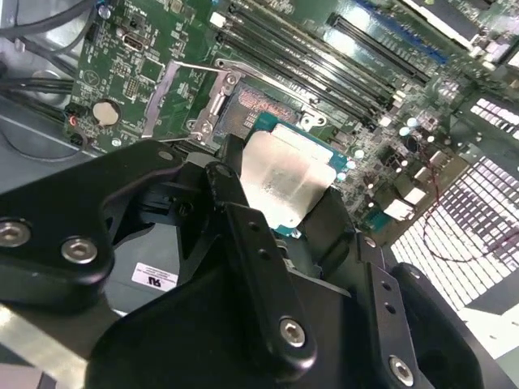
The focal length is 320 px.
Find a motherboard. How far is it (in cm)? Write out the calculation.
Location: (368, 76)
Endpoints: (69, 115), (452, 115)
Span in pixels = 452 - 69 = 383 px
Actual span: about 31.7 cm
Distance from the camera = focal length * actual span / span in pixels = 320 * 31.7 / 383 = 26.5 cm
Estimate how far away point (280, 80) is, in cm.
25.4
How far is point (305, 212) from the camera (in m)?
0.155
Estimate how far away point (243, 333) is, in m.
0.065
